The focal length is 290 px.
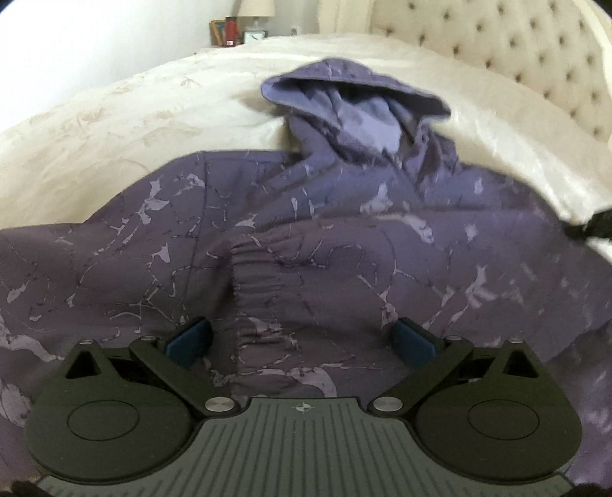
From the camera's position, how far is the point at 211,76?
386 millimetres

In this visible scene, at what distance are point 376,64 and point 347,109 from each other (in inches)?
18.39

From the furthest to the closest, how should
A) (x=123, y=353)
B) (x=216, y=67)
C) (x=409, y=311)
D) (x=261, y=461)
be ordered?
(x=216, y=67)
(x=409, y=311)
(x=123, y=353)
(x=261, y=461)

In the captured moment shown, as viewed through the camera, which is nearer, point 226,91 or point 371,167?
point 371,167

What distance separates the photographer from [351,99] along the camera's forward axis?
12.73 inches

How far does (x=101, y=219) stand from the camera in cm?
16.6

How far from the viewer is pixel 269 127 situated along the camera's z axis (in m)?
0.269

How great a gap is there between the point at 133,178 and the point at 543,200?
16.03 inches

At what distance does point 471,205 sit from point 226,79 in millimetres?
394

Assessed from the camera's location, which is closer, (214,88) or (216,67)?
(214,88)

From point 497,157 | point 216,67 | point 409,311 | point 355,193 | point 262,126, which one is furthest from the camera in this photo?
point 216,67

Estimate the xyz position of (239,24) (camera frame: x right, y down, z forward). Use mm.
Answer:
(-344, -1215, 1085)

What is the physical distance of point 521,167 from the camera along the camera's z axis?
0.335 metres

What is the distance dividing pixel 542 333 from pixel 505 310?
0.114 feet

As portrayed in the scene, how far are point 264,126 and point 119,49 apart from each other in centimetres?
118.5

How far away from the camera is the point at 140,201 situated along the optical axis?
0.570ft

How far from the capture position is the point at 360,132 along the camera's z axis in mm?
281

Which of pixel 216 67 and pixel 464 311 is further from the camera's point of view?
pixel 216 67

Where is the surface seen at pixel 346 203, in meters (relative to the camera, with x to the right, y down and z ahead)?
(0.029, -0.040, 0.204)

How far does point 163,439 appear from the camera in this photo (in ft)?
0.155

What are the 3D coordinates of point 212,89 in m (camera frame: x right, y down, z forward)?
(-0.132, -0.242, 0.342)

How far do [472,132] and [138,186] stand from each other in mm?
468

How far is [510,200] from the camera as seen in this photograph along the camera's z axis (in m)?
0.238
